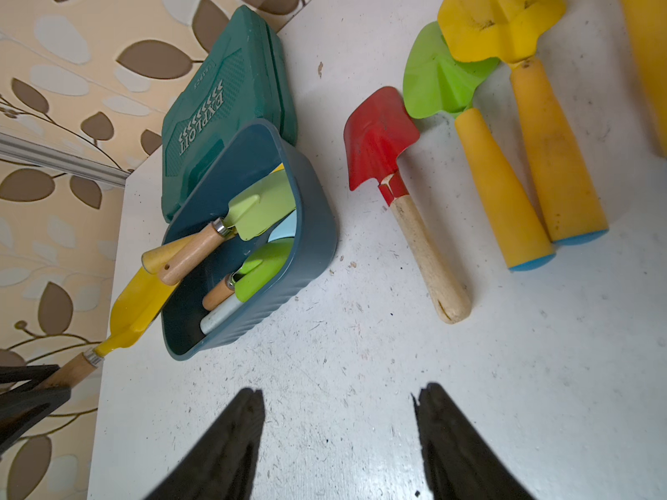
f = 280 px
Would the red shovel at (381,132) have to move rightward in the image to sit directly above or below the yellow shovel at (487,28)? yes
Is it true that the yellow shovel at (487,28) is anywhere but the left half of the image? yes
